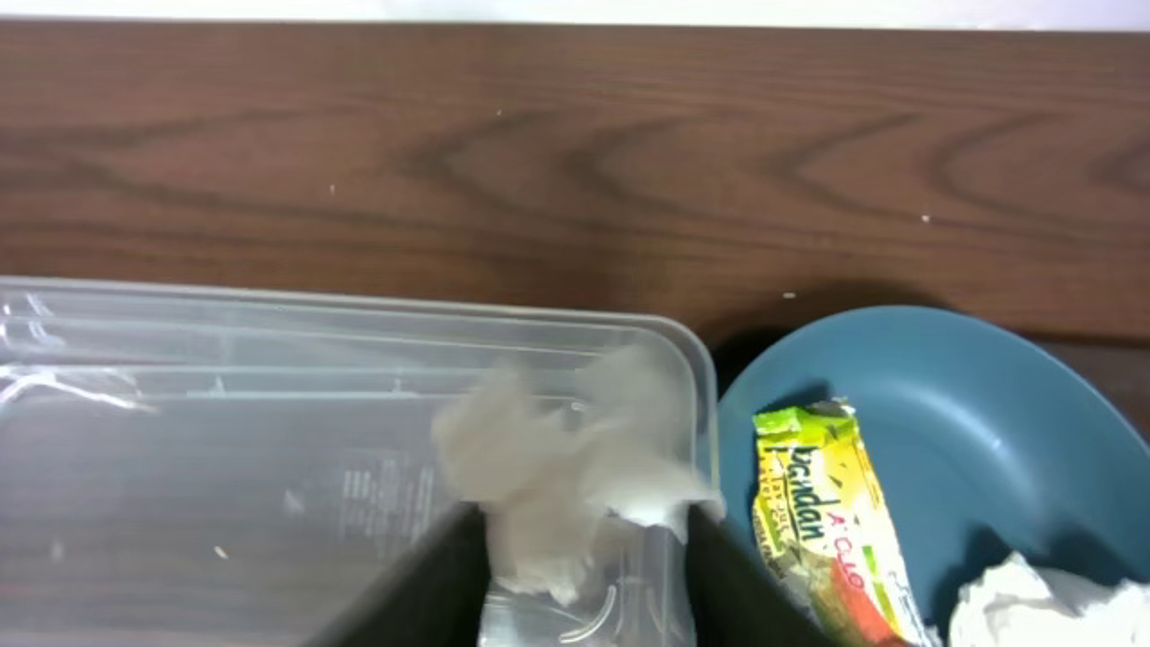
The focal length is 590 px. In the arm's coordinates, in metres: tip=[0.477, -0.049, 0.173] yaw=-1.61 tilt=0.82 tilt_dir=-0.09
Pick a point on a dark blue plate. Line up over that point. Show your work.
Dark blue plate: at (1012, 459)
Spot straight below the gripper: (553, 539)
Gap right in the image ~ 0.209 m
Gap up in the image ~ 0.035 m
Image right, in the arm's axes = (cos(yaw), sin(yaw)) = (cos(-1.61), sin(-1.61)) = (-0.039, -0.999)
Image up, in the arm's axes = (-sin(yaw), cos(yaw)) = (0.999, -0.039)
Move = gap right * image right + gap up * image up = 0.209 * (-0.039, -0.999) + 0.035 * (0.999, -0.039) = (0.027, -0.210) m
New position = tip + move = (0.477, -0.049) + (0.027, -0.210) = (0.504, -0.259) m
Length of the move = sqrt(0.027**2 + (-0.210)**2) = 0.212 m
Lined up to begin with (within 0.02 m)? 0.212 >= 0.02, so no
